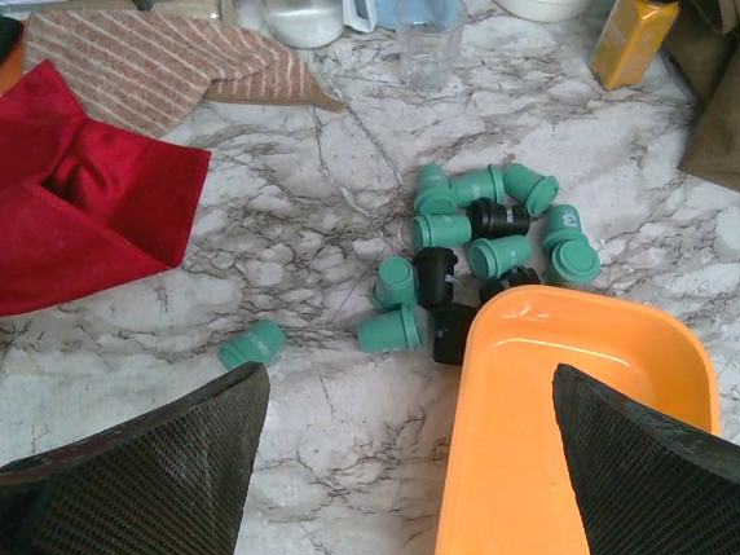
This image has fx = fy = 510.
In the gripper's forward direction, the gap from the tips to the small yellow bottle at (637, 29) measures 38.9 centimeters.
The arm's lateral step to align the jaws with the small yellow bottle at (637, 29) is 20.2 centimeters right.
